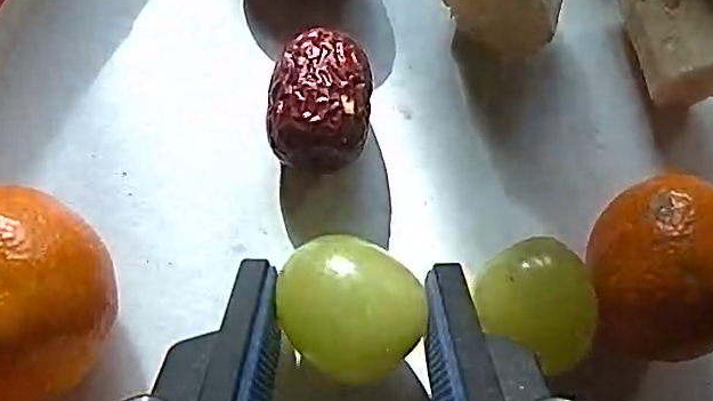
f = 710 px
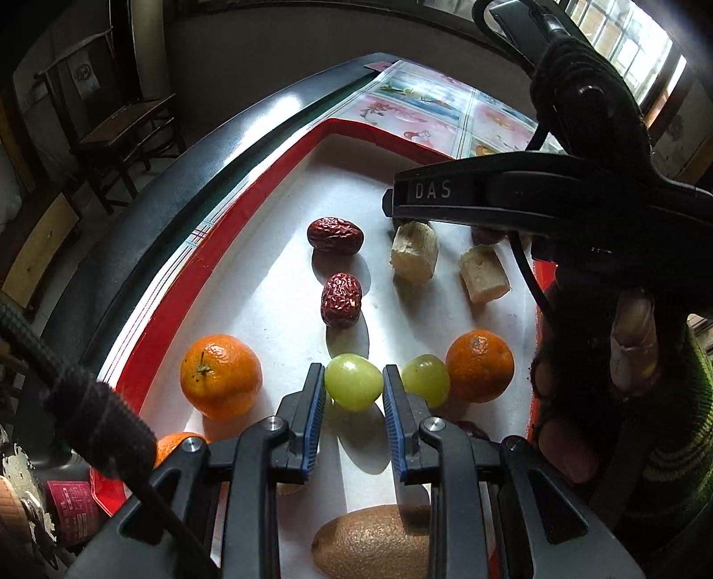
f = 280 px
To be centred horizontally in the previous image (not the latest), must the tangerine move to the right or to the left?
left

